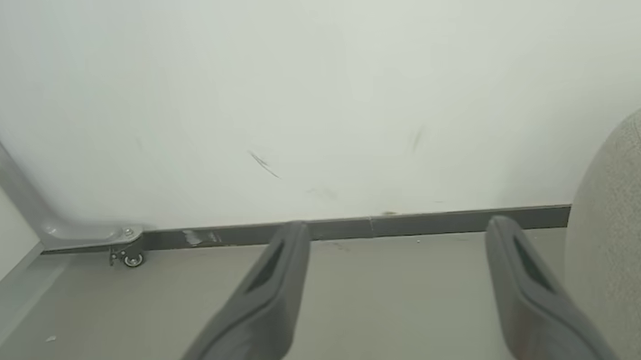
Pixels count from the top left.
Question: Between the point at (x=569, y=94) and the point at (x=93, y=336), which is at greater depth? Answer in a sentence.
Answer: Given the point at (x=569, y=94) and the point at (x=93, y=336), the farther one from the lens is the point at (x=93, y=336).

Question: Let me check the distance from the point at (x=167, y=160) to the point at (x=441, y=155). Answer in a sentence.
Answer: From the point at (x=167, y=160) to the point at (x=441, y=155) it is 48.2 centimeters.

Question: Find the distance between the point at (x=93, y=336) and the point at (x=308, y=147). Answer in a sentence.
Answer: The direct distance between the point at (x=93, y=336) and the point at (x=308, y=147) works out to 50.3 centimeters.

Question: Judge whether the point at (x=555, y=239) lies more than 100 centimeters away from the camera. Yes or no?
Answer: no

Question: How far back from the lens is the point at (x=441, y=155)? Answer in a sentence.
Answer: The camera is separated from the point at (x=441, y=155) by 72.0 centimeters.

Question: Find the distance between the point at (x=308, y=147) and the camera. Answer in a sentence.
Answer: The distance from the camera to the point at (x=308, y=147) is 77.1 centimeters.

Question: Estimate the real-world distance between the point at (x=569, y=94) and the point at (x=32, y=178). Answer in a sentence.
Answer: The straight-line distance between the point at (x=569, y=94) and the point at (x=32, y=178) is 97.7 centimeters.

Question: Tell me how far into the scene the point at (x=32, y=178) sits, measured from the camera. Answer in a sentence.
Answer: As far as I can tell, the point at (x=32, y=178) is 95.5 centimeters from the camera.

